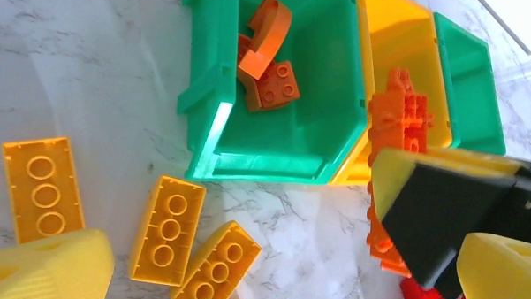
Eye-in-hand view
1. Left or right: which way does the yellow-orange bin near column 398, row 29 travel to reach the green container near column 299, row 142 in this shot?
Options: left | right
left
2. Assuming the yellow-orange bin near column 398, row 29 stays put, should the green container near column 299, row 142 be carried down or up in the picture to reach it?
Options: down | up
up
